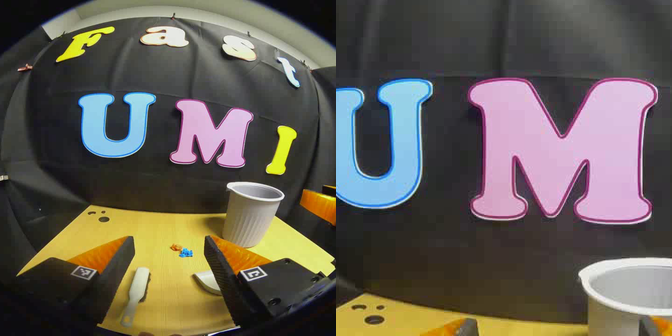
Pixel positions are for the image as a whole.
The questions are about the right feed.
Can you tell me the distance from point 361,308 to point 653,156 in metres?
0.827

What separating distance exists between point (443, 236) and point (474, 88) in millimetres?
359

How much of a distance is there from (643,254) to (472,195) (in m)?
0.375

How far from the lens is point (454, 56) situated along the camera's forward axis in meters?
0.648

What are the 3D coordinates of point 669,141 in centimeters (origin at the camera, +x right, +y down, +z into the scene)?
(31.6, -6.1, 56.1)

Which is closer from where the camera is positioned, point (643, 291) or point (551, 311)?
point (643, 291)

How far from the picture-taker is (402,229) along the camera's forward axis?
0.699m

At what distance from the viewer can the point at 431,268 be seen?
703 millimetres

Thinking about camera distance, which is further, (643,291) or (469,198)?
(469,198)

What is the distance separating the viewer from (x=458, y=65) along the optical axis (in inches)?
25.44

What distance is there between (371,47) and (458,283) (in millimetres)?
652

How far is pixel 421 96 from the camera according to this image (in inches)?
25.74

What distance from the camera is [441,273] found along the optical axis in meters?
0.699

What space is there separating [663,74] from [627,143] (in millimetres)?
183

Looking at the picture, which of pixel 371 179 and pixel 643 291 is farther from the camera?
pixel 371 179

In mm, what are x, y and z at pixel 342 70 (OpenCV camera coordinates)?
(-407, -272, 693)

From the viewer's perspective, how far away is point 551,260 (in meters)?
0.632

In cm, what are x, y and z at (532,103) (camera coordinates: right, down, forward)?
(5.2, -14.2, 61.1)

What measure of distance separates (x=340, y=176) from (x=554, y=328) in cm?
64.7

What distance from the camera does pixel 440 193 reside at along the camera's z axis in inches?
26.23

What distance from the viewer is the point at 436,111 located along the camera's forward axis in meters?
0.657
